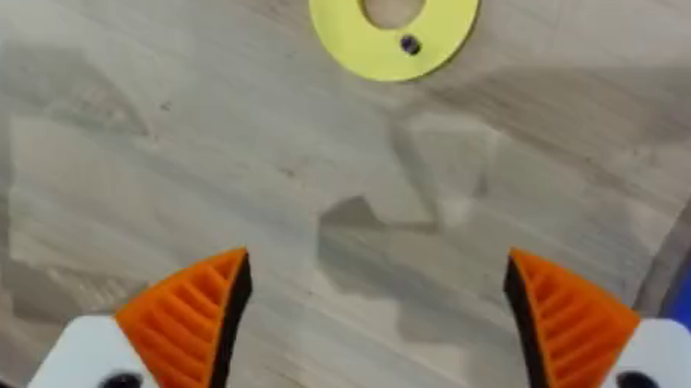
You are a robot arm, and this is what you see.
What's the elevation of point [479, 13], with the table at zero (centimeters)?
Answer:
It's 0.0 cm up.
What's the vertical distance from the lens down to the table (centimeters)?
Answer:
The camera is at 31.9 cm.
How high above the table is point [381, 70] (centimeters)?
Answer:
Its height is 1.6 cm.
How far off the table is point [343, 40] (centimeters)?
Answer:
Its height is 1.6 cm.
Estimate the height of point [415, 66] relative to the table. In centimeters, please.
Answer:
It's 1.6 cm up.
